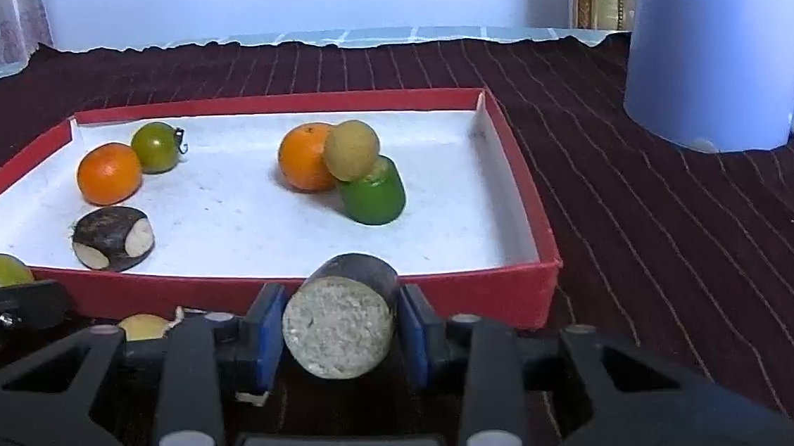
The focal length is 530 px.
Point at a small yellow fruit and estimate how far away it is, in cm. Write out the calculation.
Pixel: (353, 143)
Endpoints: (351, 120), (351, 181)
Size in the image = 181 - 120 = 61 px
Actual size ≈ 2.9 cm
Depth = focal length · actual size / size in the image = 530 · 2.9 / 61 = 25.2 cm
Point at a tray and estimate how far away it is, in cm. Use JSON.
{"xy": [474, 239], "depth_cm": 25.0}
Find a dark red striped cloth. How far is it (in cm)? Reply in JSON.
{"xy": [740, 267], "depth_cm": 19.6}
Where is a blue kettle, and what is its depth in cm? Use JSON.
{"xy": [724, 55], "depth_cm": 27.8}
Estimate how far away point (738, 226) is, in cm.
22.4
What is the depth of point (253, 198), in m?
0.305
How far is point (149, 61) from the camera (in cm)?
63.7
